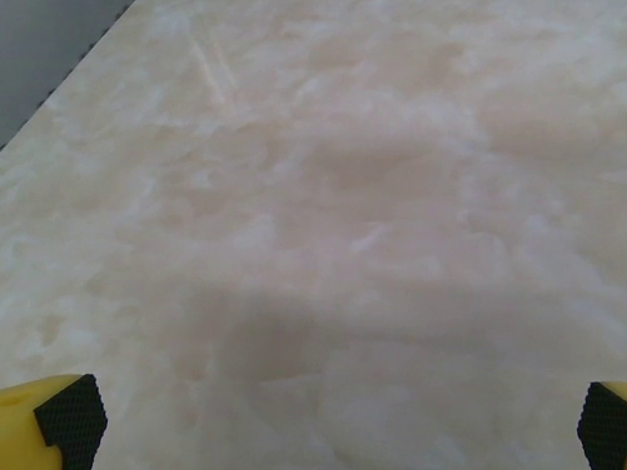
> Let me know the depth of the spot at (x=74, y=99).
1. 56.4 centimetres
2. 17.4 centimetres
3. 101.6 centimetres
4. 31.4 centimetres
4. 31.4 centimetres
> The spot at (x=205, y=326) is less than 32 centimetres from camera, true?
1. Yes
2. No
1. Yes
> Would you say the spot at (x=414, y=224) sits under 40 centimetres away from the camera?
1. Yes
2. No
1. Yes
